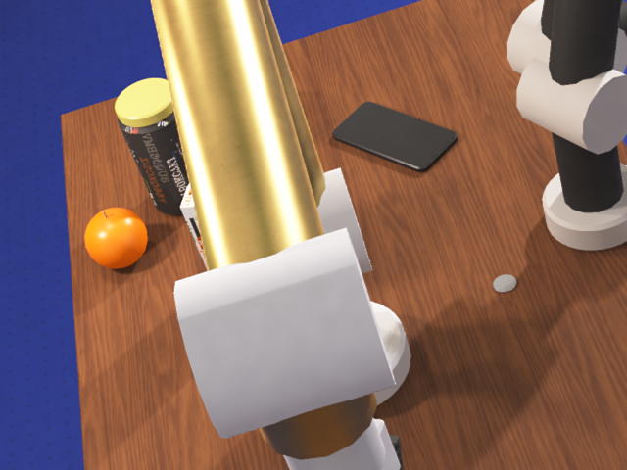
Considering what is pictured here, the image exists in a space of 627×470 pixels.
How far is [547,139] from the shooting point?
160.7cm

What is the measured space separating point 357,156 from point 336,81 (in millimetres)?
148

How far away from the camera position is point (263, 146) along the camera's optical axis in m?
0.90

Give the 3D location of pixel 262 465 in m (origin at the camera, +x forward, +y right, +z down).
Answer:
(1.380, -0.049, 0.218)

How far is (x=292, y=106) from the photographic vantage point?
123.6 cm

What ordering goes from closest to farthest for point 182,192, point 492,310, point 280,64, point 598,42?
point 280,64, point 598,42, point 492,310, point 182,192

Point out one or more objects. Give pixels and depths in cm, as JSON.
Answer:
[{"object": "phone", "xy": [395, 136], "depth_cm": 166.4}, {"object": "jar", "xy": [154, 141], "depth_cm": 159.0}]

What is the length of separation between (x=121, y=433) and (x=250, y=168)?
636 millimetres

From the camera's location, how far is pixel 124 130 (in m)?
1.59

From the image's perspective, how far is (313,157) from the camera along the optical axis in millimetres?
1266

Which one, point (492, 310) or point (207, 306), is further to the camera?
point (492, 310)

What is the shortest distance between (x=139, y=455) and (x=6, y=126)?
5.854 ft

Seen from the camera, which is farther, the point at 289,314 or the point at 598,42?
the point at 598,42

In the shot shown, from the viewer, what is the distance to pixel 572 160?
4.646 ft

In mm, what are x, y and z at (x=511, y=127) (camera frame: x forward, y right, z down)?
(1636, 223, -120)

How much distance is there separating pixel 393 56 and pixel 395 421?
570 mm

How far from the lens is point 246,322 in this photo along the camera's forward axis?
810 mm

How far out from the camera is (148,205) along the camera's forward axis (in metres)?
1.70
